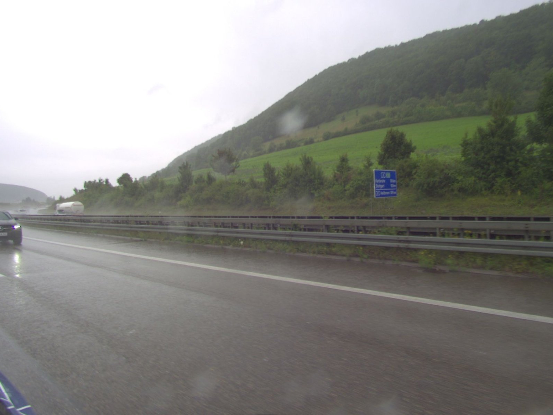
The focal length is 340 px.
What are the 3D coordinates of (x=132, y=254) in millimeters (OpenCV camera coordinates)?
(-5199, 1642, 12316)

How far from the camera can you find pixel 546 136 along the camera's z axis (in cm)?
2756

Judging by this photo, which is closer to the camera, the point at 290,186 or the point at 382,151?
the point at 382,151

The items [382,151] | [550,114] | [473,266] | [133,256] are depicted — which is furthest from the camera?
[382,151]

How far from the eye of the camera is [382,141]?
39273 mm

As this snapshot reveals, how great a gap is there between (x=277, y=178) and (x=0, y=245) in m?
33.4

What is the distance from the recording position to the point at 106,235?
21992 millimetres

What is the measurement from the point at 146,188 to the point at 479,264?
75.9m

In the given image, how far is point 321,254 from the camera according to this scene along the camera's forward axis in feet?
36.4

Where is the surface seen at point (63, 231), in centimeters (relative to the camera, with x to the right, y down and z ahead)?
(-1756, 188, 2806)

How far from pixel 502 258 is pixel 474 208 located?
23153mm

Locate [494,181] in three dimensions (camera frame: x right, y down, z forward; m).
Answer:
(18.53, -2.17, 29.83)

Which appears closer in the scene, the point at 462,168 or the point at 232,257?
the point at 232,257

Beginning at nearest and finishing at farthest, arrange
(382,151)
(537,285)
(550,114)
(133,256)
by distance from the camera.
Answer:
1. (537,285)
2. (133,256)
3. (550,114)
4. (382,151)

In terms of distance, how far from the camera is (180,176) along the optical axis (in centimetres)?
7323

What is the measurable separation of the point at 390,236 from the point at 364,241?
795 mm

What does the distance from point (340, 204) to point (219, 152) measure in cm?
3072

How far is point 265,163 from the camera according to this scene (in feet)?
180

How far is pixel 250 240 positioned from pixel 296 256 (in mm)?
2649

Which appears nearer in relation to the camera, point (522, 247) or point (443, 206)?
point (522, 247)

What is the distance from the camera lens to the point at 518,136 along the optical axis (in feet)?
94.6

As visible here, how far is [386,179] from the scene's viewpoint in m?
32.2

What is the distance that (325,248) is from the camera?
11.1 meters
